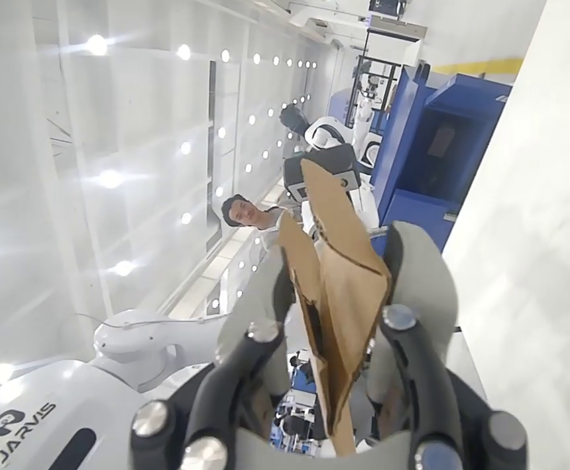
**Depth check: which is nearer the camera, the spot at pixel <407, 121> or the spot at pixel <505, 287>?**
spot at pixel <505, 287>

**How far off is the spot at pixel <6, 317> from whoever took this picture, in feet? A rough figure will do. Just the number.**
11

**What's the camera's distance to the spot at pixel <13, 351>, in feet? A rough figure will do. Just the number.**
11

**Depth estimate for the spot at pixel <259, 128>, please. Answer in feet. A rough figure will do. Just the number.**
23

